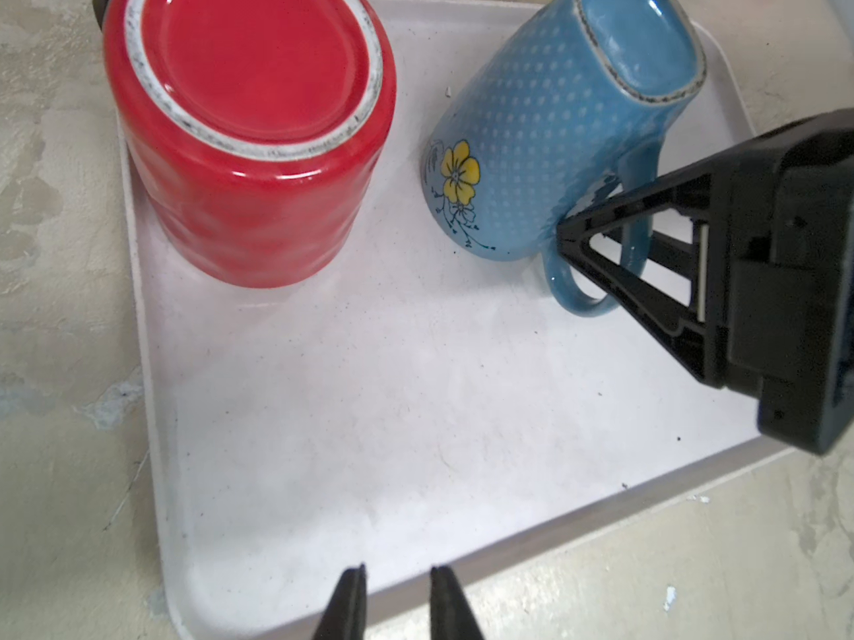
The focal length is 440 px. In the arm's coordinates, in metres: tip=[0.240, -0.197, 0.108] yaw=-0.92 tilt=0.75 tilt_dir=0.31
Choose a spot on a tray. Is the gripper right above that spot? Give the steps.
Tray: at (330, 459)
Going straight down, the gripper lands at: (338, 482)
Error right in the image: about -0.003 m
Error up in the image: about 0.009 m
Image right, in the arm's axes = (cos(yaw), sin(yaw)) = (cos(-0.92), sin(-0.92)) = (0.606, -0.796)
Image up, in the arm's axes = (-sin(yaw), cos(yaw)) = (0.796, 0.606)
Move = error right * image right + error up * image up = -0.003 * (0.606, -0.796) + 0.009 * (0.796, 0.606) = (0.005, 0.008) m
New position = tip + move = (0.240, -0.197) + (0.005, 0.008) = (0.245, -0.189) m
Distance to move = sqrt(0.005^2 + 0.008^2) = 0.009 m
Lined up (within 0.02 m)? 0.009 < 0.02, so yes
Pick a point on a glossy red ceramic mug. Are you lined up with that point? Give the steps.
Glossy red ceramic mug: at (247, 47)
Going straight down, the gripper lands at: (338, 482)
Error right in the image: about -0.040 m
Error up in the image: about 0.116 m
Image right, in the arm's axes = (cos(yaw), sin(yaw)) = (cos(-0.92), sin(-0.92)) = (0.606, -0.796)
Image up, in the arm's axes = (-sin(yaw), cos(yaw)) = (0.796, 0.606)
Move = error right * image right + error up * image up = -0.040 * (0.606, -0.796) + 0.116 * (0.796, 0.606) = (0.068, 0.102) m
New position = tip + move = (0.240, -0.197) + (0.068, 0.102) = (0.308, -0.095) m
Distance to move = sqrt(0.068^2 + 0.102^2) = 0.123 m
Lined up (within 0.02 m)? 0.123 >= 0.02, so no
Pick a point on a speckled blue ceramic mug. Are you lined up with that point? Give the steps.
Speckled blue ceramic mug: at (554, 126)
Going straight down, the gripper lands at: (338, 482)
Error right in the image: about 0.062 m
Error up in the image: about 0.118 m
Image right, in the arm's axes = (cos(yaw), sin(yaw)) = (cos(-0.92), sin(-0.92)) = (0.606, -0.796)
Image up, in the arm's axes = (-sin(yaw), cos(yaw)) = (0.796, 0.606)
Move = error right * image right + error up * image up = 0.062 * (0.606, -0.796) + 0.118 * (0.796, 0.606) = (0.132, 0.022) m
New position = tip + move = (0.240, -0.197) + (0.132, 0.022) = (0.372, -0.175) m
Distance to move = sqrt(0.132^2 + 0.022^2) = 0.134 m
Lined up (within 0.02 m)? 0.134 >= 0.02, so no
